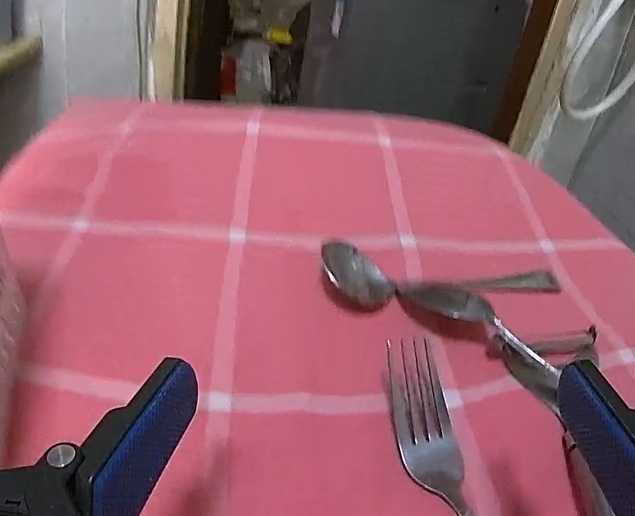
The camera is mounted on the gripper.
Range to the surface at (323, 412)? 17.4 centimeters
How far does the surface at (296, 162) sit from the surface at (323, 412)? 18.0 centimeters
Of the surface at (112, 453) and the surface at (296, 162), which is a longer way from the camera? the surface at (296, 162)
